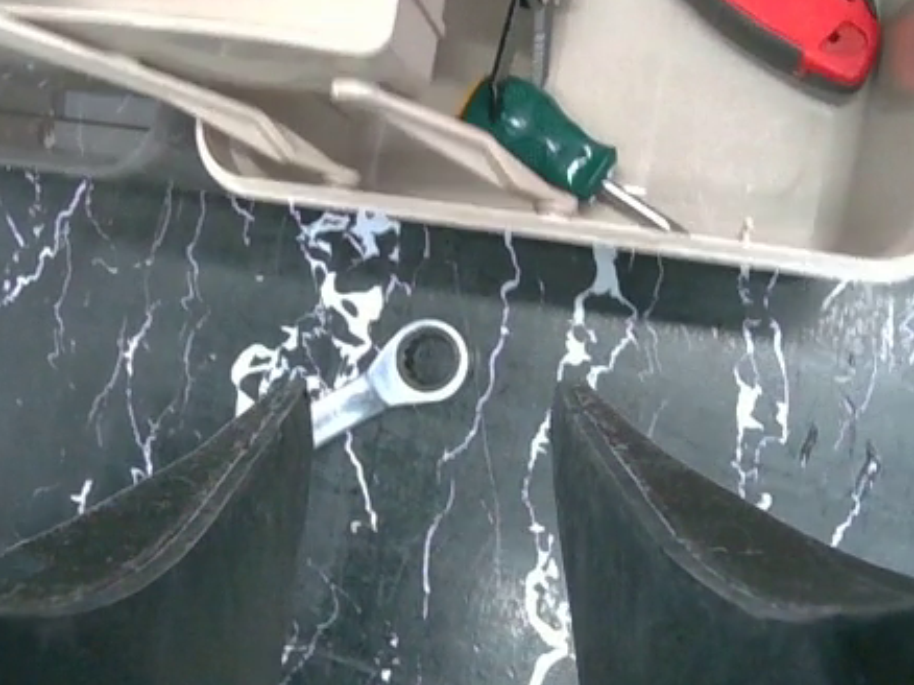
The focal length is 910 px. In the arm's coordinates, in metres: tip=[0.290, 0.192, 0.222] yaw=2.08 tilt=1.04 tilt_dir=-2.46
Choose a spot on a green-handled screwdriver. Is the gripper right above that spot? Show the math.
Green-handled screwdriver: at (551, 138)
Spot straight below the gripper: (577, 406)
Error right in the picture: about -0.003 m
Error up in the picture: about 0.095 m
Picture right, in the arm's axes = (cos(yaw), sin(yaw)) = (cos(2.08), sin(2.08)) = (-0.487, 0.873)
Picture up, in the arm's axes = (-sin(yaw), cos(yaw)) = (-0.873, -0.487)
Move = error right * picture right + error up * picture up = -0.003 * (-0.487, 0.873) + 0.095 * (-0.873, -0.487) = (-0.081, -0.049) m
Target = tip + move = (0.290, 0.192) + (-0.081, -0.049) = (0.209, 0.143) m
Distance to move = sqrt((-0.081)^2 + (-0.049)^2) = 0.095 m
Lined up (within 0.02 m)? 0.095 >= 0.02, so no
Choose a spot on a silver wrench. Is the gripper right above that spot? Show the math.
Silver wrench: at (389, 379)
Spot straight below the gripper: (577, 406)
Error right in the picture: about -0.072 m
Error up in the picture: about 0.011 m
Picture right, in the arm's axes = (cos(yaw), sin(yaw)) = (cos(2.08), sin(2.08)) = (-0.487, 0.873)
Picture up, in the arm's axes = (-sin(yaw), cos(yaw)) = (-0.873, -0.487)
Move = error right * picture right + error up * picture up = -0.072 * (-0.487, 0.873) + 0.011 * (-0.873, -0.487) = (0.025, -0.068) m
Target = tip + move = (0.290, 0.192) + (0.025, -0.068) = (0.315, 0.124) m
Distance to move = sqrt(0.025^2 + (-0.068)^2) = 0.072 m
Lined up (within 0.02 m)? 0.072 >= 0.02, so no
